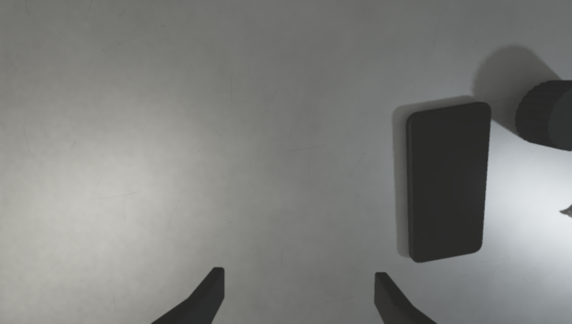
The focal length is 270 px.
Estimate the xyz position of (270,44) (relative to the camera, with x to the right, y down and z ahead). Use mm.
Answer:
(-12, -91, 208)

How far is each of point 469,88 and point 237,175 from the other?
212mm

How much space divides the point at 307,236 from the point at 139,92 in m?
0.191

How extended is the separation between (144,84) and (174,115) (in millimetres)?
31

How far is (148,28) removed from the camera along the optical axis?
0.199m

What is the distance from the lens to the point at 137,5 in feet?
0.638

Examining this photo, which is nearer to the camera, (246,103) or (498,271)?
(246,103)

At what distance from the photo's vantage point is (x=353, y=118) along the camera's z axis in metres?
0.230

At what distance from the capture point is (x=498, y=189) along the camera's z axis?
0.260m

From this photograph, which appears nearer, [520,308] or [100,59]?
[100,59]

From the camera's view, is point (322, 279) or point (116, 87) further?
point (322, 279)

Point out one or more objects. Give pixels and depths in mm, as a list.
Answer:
- cap (547, 115): 212 mm
- phone (447, 180): 244 mm

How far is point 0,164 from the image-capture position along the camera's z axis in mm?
219

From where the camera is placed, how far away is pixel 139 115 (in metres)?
0.216

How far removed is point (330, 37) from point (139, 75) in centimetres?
15.0

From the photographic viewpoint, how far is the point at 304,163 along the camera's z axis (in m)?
0.238

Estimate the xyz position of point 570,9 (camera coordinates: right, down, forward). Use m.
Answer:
(0.230, -0.123, 0.218)

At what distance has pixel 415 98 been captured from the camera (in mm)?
229
